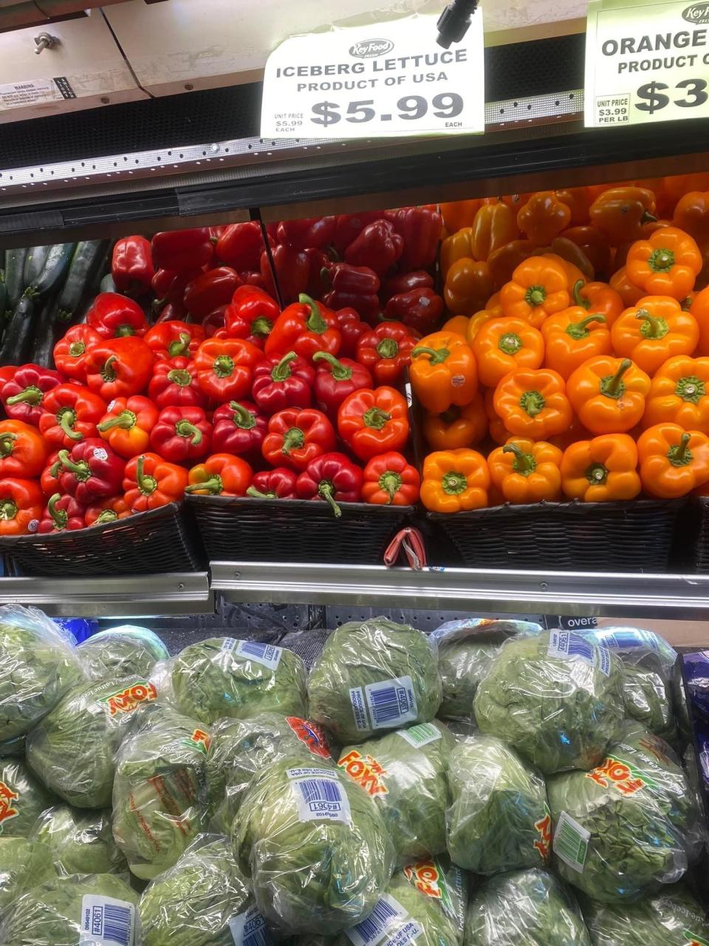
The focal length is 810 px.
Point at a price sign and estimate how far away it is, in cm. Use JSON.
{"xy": [374, 83], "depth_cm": 67.9}
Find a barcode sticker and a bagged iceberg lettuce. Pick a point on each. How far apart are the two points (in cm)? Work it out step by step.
Barcode sticker: pixel (571, 842), depth ≈ 71.8 cm
Bagged iceberg lettuce: pixel (311, 847), depth ≈ 63.5 cm
Gap in the image plane ≈ 22.7 cm
Depth gap = 71.8 - 63.5 = 8.3 cm
Distance = √(gap in the image plane² + depth gap²) = √(22.7² + 8.3²) = 24.2 cm
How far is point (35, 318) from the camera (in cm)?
135.1
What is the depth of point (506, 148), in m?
0.791
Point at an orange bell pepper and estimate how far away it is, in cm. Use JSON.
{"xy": [654, 332], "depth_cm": 86.5}
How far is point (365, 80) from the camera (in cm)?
68.1
